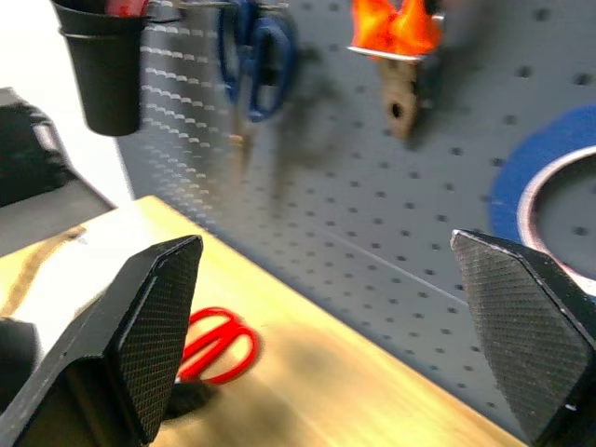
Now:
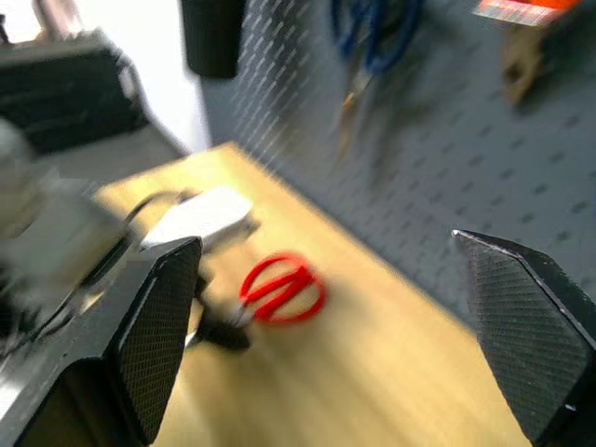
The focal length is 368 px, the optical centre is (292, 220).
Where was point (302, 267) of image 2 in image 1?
[231, 320]
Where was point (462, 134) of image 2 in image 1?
[363, 171]
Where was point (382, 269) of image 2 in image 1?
[312, 312]
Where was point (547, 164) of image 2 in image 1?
[441, 193]
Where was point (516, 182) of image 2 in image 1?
[419, 213]
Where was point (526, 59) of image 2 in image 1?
[404, 96]
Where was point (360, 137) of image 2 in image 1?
[272, 181]
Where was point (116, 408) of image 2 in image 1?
on the gripper
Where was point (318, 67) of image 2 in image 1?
[223, 115]
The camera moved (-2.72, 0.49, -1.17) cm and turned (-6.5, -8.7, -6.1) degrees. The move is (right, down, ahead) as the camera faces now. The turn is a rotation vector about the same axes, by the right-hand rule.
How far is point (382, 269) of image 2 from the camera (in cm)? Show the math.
Match in image 1: (312, 312)
Lens distortion: small
With the camera's turn undone = (312, 312) rotated by (6.5, 8.7, 6.1) degrees = (360, 274)
Shift in x = 360 - 382 = -22 px
Pixels from centre = 360 - 292 = 68 px
Depth = (focal length * move right - pixels from centre * move ahead) / shift = (368 * (-2.72) - 68 * (-1.17)) / (-22) = (-1000.96 - (-79.56)) / (-22) = -921.4 / (-22) = 41.9 cm
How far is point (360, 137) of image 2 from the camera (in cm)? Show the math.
Match in image 1: (272, 181)
Lens distortion: small
With the camera's turn undone = (272, 181) rotated by (6.5, 8.7, 6.1) degrees = (335, 139)
Shift in x = 335 - 360 = -25 px
Pixels from centre = 335 - 292 = 43 px
Depth = (focal length * move right - pixels from centre * move ahead) / shift = (368 * (-2.72) - 43 * (-1.17)) / (-25) = (-1000.96 - (-50.31)) / (-25) = -950.65 / (-25) = 38.0 cm
